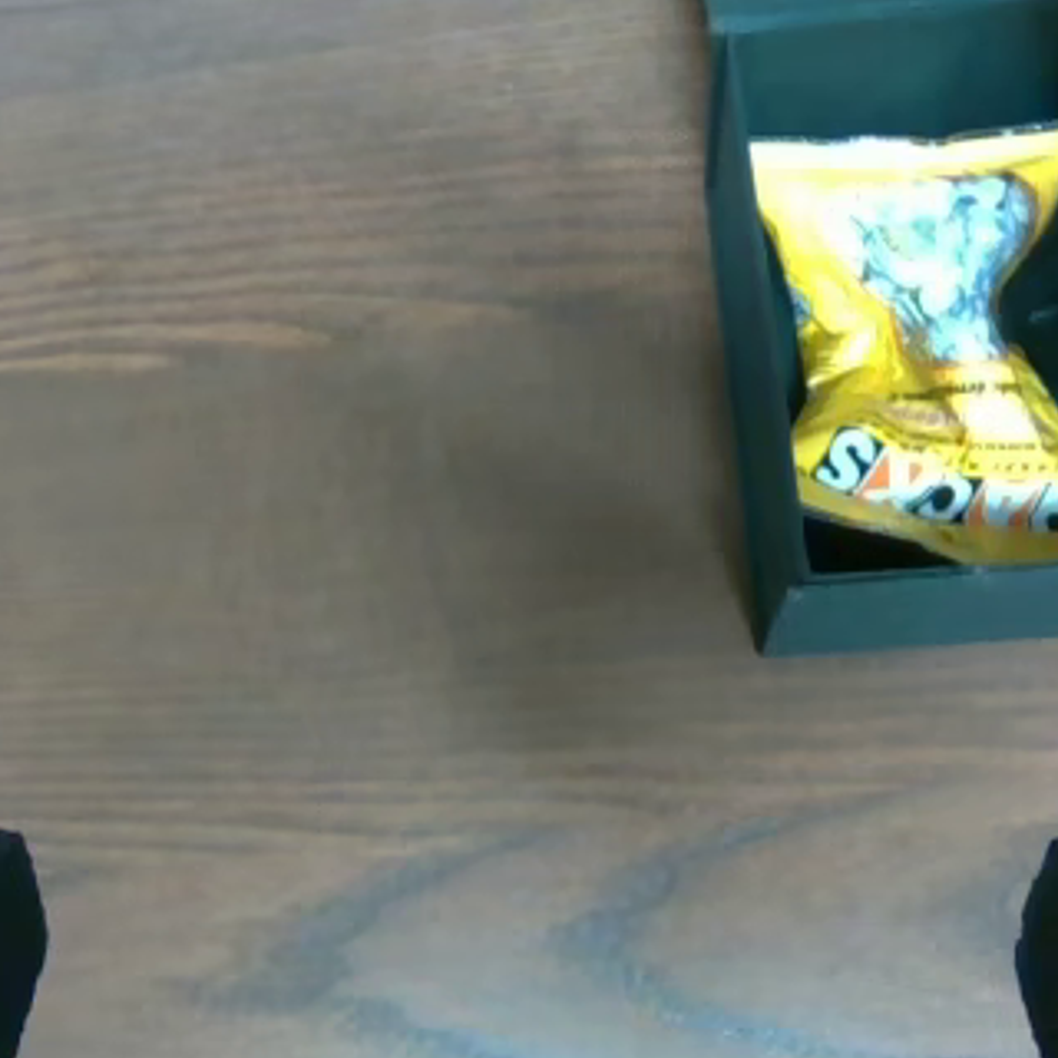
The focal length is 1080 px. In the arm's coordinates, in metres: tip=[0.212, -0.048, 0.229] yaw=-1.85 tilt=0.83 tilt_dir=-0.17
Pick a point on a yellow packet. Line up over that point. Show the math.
Yellow packet: at (943, 461)
Going straight down, the gripper lands at: (604, 918)
Error right in the picture ≈ 0.102 m
Error up in the picture ≈ 0.125 m
Picture right, in the arm's axes = (cos(yaw), sin(yaw)) = (cos(-1.85), sin(-1.85)) = (-0.276, -0.961)
Picture up, in the arm's axes = (-sin(yaw), cos(yaw)) = (0.961, -0.276)
Move = error right · picture right + error up · picture up = 0.102 · (-0.276, -0.961) + 0.125 · (0.961, -0.276) = (0.092, -0.133) m
Target = tip + move = (0.212, -0.048) + (0.092, -0.133) = (0.304, -0.181) m
Length of the move = √(0.092² + (-0.133)²) = 0.162 m
Lined up before moving (within 0.02 m)? 0.162 ≥ 0.02, so no
